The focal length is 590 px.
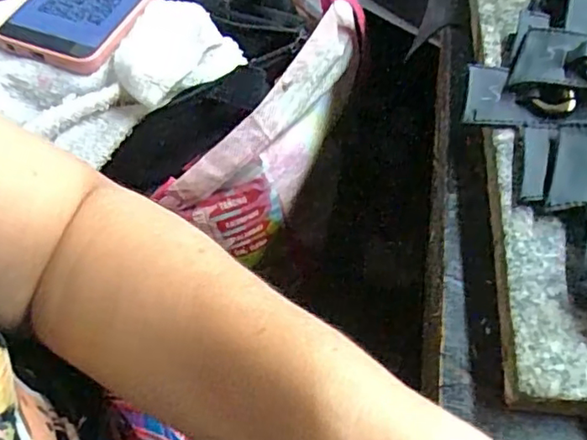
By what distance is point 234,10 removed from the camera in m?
0.42

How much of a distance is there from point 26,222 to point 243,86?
182mm

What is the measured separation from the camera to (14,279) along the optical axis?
0.842 feet

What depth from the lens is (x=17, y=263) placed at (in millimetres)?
252

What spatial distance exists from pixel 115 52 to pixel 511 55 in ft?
0.82

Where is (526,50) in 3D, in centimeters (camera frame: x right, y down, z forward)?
(11.3, -8.2, 28.2)

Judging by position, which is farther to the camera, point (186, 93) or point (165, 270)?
point (186, 93)

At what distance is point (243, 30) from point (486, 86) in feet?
0.66

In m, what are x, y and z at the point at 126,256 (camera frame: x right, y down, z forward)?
(-0.069, 0.015, 0.248)

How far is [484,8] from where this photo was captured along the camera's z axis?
322 millimetres

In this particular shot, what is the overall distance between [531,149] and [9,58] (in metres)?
0.34

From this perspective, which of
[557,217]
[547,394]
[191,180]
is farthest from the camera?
[191,180]

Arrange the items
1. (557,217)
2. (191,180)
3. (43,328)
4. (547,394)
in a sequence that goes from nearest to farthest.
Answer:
(547,394) < (557,217) < (43,328) < (191,180)

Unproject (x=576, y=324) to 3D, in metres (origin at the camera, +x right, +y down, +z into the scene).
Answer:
(0.103, 0.038, 0.212)

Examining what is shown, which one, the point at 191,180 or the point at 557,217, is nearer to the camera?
the point at 557,217

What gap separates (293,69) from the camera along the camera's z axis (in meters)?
0.40

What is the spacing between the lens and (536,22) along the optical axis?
0.958 ft

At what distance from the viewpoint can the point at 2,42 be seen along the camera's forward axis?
40.5cm

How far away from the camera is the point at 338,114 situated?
20.19 inches

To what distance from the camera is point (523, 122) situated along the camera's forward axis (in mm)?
266

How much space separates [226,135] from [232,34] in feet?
0.26

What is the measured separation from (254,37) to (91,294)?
0.779 feet
